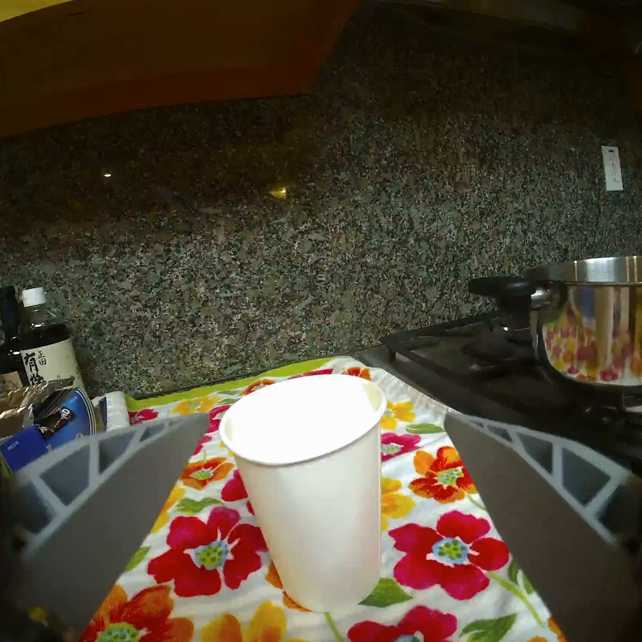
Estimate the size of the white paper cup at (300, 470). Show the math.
True size ≈ 12.2 cm
Edges: (296, 601), (304, 377)
Size in the image = sqrt((304 - 296)^2 + (601 - 377)^2) = 224 px
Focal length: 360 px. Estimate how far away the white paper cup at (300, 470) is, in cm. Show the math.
Depth = focal length * true size / size in the image = 360 * 12.2 / 224 = 19.6 cm
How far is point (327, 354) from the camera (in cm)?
66.1
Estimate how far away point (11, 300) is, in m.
0.45
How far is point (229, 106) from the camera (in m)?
0.55
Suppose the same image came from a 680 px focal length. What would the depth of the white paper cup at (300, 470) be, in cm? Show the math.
Depth = focal length * true size / size in the image = 680 * 12.2 / 224 = 37.0 cm
